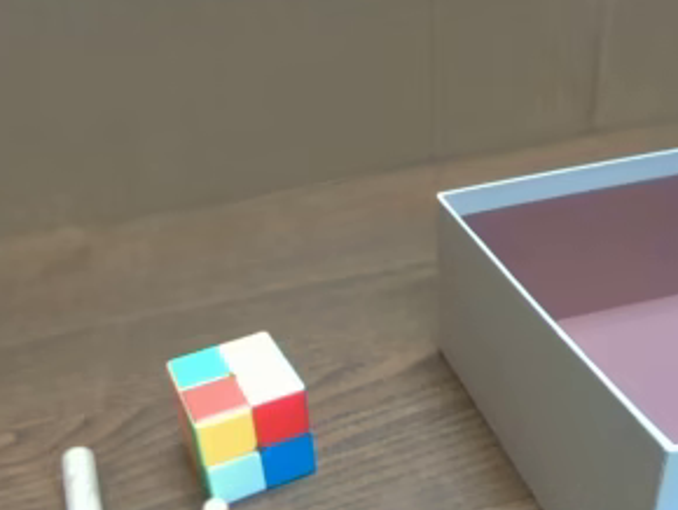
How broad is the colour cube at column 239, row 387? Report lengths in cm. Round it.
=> That'd be about 5 centimetres.
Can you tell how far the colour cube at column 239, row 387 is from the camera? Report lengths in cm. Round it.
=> Close to 32 centimetres.
